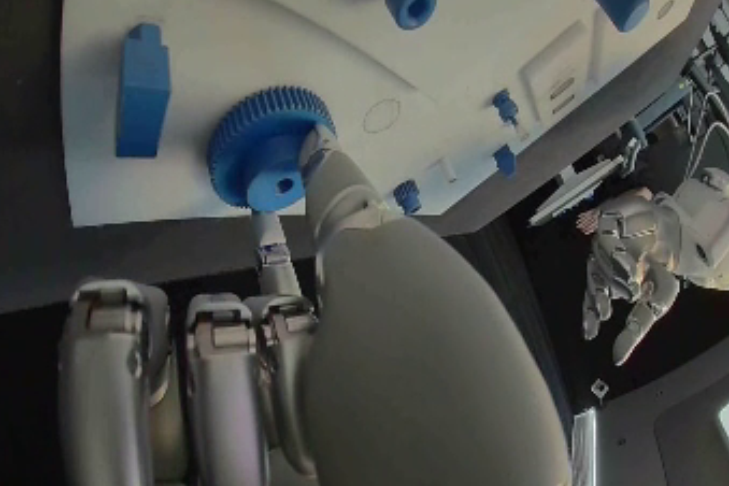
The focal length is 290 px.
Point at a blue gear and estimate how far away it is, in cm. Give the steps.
Location: (254, 153)
Edge pixels: (237, 205), (296, 87)
Span in the image = √((296 - 237)² + (205 - 87)²) = 132 px
Real span ≈ 5.6 cm
Distance = focal length × real span / span in the image = 290 × 5.6 / 132 = 12.3 cm
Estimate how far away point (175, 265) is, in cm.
19.2
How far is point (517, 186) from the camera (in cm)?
46.3
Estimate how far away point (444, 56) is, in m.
0.110
